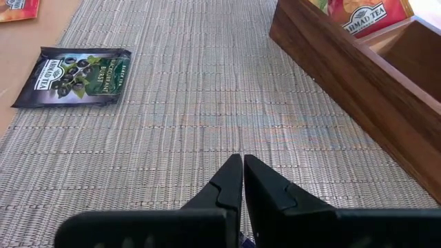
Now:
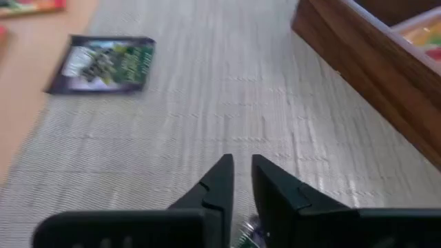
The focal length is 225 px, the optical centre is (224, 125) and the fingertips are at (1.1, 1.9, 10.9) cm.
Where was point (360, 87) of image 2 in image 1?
[333, 94]
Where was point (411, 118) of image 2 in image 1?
[378, 122]
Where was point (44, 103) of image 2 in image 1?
[12, 119]
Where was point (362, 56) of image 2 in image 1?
[334, 64]
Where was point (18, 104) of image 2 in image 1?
out of view
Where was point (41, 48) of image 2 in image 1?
[9, 61]
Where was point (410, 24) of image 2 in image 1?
[376, 36]
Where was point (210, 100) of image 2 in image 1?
[187, 111]
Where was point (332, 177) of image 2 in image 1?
[307, 184]
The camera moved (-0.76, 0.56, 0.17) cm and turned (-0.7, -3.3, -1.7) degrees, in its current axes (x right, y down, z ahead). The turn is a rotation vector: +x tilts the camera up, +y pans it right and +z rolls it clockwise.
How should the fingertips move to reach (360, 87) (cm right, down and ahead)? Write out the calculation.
In image 1: (333, 94)
Lens distortion: small
Corrected for the turn = (333, 94) rotated by (0.7, 3.3, 1.7) degrees = (351, 94)
Disparity in x = 351 − 360 = -9 px, too small to triangulate
Estimated depth ≈ 17.8 cm
Right of the camera ≈ 10.9 cm
Down from the camera ≈ -3.1 cm
From the fingertips = (right, down, depth) − fingertips = (10.9, -3.1, 17.8) − (1.1, 1.9, 10.9) = (9.8, -5.0, 6.9) cm
Between the fingers? no
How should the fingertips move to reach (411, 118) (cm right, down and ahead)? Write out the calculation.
In image 1: (378, 122)
Lens distortion: small
Corrected for the turn = (378, 122) rotated by (0.7, 3.3, 1.7) degrees = (398, 124)
Disparity in x = 398 − 411 = -13 px
Pixels from centre = 398 − 224 = 174 px
Depth = (focal length × move right − pixels from centre × move ahead) ÷ disparity = (225 × (-0.76) − 174 × 0.17) ÷ (-13) = (-171 − 29.58) ÷ (-13) = -200.58 ÷ (-13) = 15.4 cm
Right of the camera ≈ 13.0 cm
Down from the camera ≈ -0.5 cm
From the fingertips = (right, down, depth) − fingertips = (13.0, -0.5, 15.4) − (1.1, 1.9, 10.9) = (11.9, -2.4, 4.5) cm
Between the fingers? no
